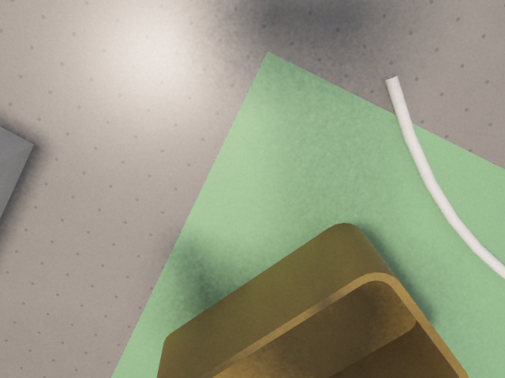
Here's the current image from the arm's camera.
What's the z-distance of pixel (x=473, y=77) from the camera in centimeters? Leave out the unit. 16.9
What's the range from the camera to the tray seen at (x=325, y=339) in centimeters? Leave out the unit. 20.2
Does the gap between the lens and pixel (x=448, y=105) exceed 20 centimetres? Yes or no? no
